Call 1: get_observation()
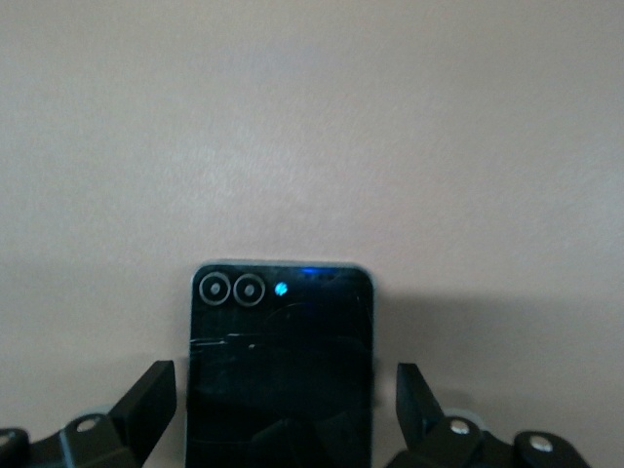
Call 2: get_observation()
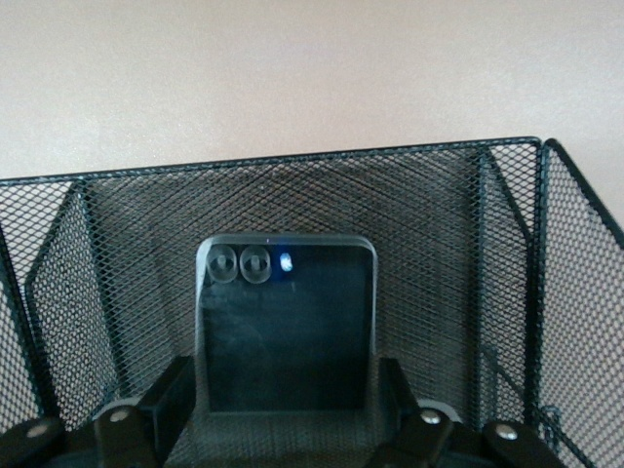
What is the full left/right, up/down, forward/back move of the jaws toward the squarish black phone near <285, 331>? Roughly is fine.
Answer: Left 0.00 meters / up 0.02 meters / back 0.01 meters
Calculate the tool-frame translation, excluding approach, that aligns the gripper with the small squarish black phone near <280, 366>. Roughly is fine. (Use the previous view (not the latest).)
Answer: Left 0.00 meters / up 0.01 meters
